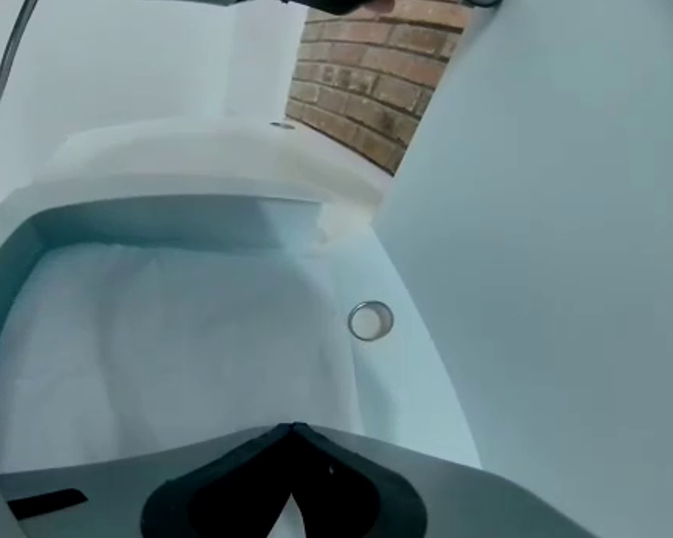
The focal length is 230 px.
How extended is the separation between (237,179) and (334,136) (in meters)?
0.390

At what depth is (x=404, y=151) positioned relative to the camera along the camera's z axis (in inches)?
17.36

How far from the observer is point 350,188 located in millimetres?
338

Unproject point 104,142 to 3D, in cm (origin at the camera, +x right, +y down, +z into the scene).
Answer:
(-38.9, -25.2, 27.8)

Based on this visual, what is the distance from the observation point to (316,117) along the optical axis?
1.960ft

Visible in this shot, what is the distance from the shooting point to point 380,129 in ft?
1.541

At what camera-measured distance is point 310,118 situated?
61.8cm

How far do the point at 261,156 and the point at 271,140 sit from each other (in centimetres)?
11.0

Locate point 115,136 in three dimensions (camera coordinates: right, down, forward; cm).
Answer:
(-39.6, -28.0, 30.8)

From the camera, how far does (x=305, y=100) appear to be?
24.21 inches

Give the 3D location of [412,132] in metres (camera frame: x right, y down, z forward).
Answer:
(0.145, -0.252, 0.420)

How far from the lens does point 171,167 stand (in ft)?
0.831

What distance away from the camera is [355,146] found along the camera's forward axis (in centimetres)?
52.6

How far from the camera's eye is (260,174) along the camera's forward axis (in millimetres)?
291
